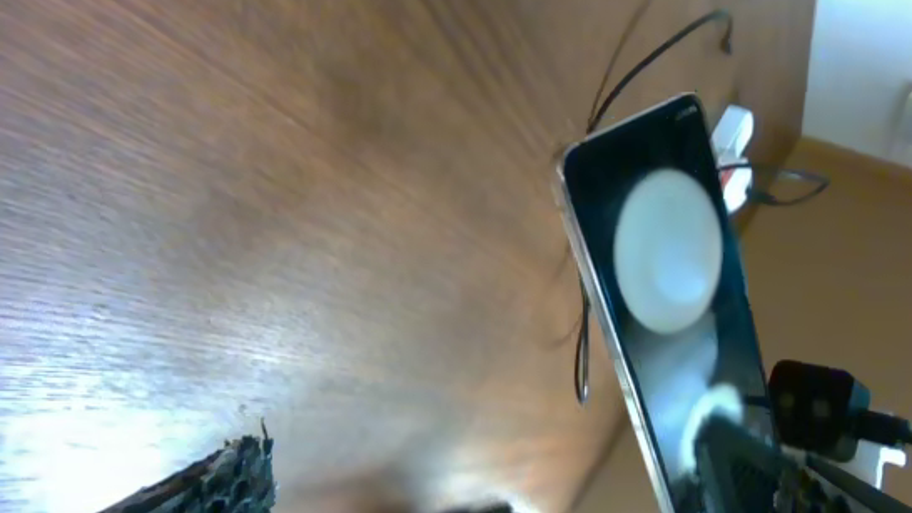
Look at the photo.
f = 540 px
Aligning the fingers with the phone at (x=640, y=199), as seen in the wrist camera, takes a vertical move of 1.9 centimetres up.
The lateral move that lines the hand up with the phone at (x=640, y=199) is 3.5 centimetres to the right.
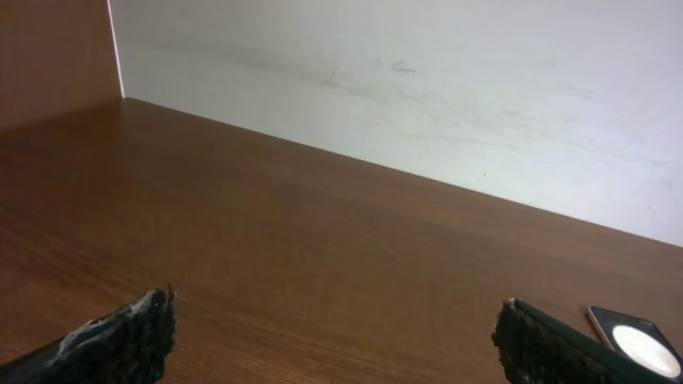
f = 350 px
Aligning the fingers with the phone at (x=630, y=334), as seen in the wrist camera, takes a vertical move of 22.0 centimetres down.
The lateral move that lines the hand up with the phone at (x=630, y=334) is 30.3 centimetres to the right.
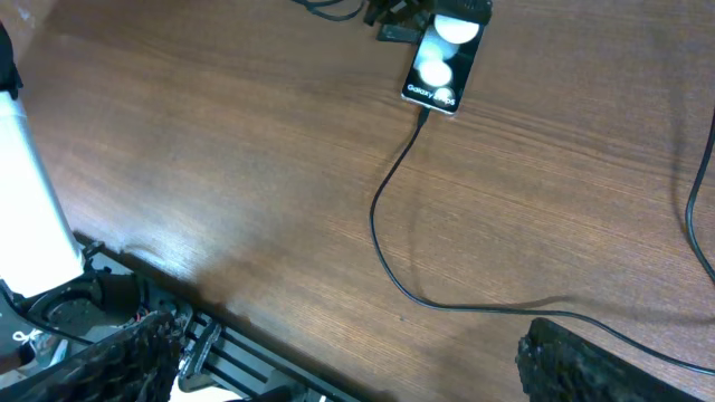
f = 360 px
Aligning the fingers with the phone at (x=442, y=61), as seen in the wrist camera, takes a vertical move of 4.0 centimetres up.
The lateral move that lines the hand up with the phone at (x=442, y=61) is 11.0 centimetres to the right.
